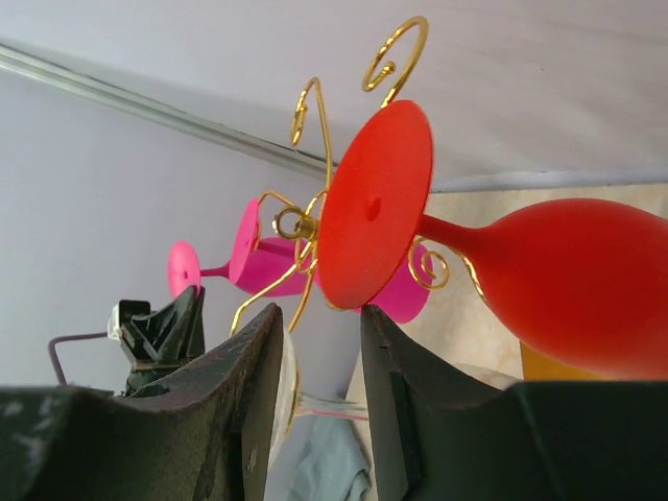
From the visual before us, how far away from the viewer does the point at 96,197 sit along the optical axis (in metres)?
0.702

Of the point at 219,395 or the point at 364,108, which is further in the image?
the point at 364,108

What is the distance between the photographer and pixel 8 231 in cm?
66.5

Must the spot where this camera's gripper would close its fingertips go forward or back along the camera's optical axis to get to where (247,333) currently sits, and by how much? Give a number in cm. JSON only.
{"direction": "back", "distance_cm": 3.8}

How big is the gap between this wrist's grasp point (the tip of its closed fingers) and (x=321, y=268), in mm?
21

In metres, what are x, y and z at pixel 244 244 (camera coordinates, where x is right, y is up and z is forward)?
(-0.075, 0.008, 0.346)

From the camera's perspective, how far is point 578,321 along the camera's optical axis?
0.153 m

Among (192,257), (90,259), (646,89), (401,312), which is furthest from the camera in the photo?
(90,259)

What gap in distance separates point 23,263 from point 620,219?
81.8 cm

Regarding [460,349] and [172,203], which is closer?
[460,349]

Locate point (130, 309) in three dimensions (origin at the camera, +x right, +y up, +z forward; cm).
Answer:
(-26.1, -7.1, 52.2)

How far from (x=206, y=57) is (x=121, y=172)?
1.135ft

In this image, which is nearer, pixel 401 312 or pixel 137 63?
pixel 401 312

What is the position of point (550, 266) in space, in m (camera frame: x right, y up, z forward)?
(0.082, -0.005, 0.153)

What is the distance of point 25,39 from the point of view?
0.574 meters

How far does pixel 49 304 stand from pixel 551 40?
799 mm

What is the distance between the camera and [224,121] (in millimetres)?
709

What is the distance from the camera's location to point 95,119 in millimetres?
689

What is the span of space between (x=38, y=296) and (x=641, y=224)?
2.705 ft

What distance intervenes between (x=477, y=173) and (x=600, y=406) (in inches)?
24.19

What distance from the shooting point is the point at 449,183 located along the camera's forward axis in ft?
2.241

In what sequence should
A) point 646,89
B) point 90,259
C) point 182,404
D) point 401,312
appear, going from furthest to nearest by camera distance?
1. point 90,259
2. point 401,312
3. point 646,89
4. point 182,404

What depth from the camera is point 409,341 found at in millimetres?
103

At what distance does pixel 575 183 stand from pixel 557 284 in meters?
0.378

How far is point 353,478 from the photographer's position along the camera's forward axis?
688 mm

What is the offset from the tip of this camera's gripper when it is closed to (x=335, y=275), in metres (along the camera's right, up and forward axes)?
(0.004, 0.012, 0.003)

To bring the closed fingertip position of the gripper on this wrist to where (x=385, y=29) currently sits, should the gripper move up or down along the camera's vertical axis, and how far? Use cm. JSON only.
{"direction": "up", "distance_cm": 19.1}
